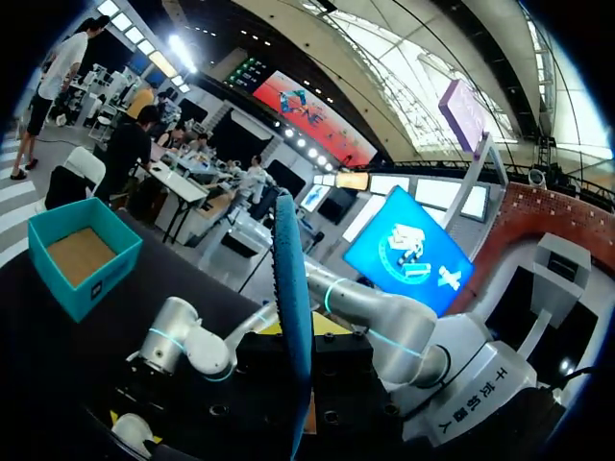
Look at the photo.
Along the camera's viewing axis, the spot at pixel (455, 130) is 131 centimeters out.
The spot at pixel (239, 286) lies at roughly 246 centimeters from the camera.
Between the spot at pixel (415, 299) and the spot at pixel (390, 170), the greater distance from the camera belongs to the spot at pixel (390, 170).
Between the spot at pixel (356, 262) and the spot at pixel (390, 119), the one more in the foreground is the spot at pixel (356, 262).
